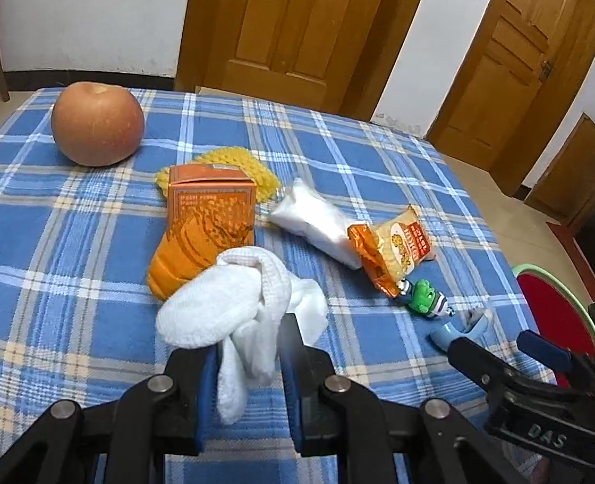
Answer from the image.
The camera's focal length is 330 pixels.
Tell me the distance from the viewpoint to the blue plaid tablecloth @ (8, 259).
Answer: 0.144 m.
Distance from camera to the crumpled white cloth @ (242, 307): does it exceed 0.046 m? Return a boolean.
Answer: True
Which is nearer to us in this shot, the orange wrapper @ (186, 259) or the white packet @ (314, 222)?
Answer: The orange wrapper.
